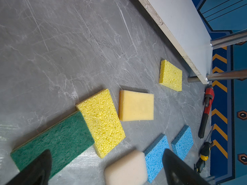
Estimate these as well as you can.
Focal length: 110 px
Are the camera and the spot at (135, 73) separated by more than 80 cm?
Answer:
no
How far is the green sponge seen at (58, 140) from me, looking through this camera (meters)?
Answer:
0.179 m
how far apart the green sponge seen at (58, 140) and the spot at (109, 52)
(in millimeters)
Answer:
208 mm
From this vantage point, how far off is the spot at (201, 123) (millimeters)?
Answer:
600 mm
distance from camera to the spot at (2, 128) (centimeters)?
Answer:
14.7 cm
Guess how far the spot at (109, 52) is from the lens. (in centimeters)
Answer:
27.6 cm
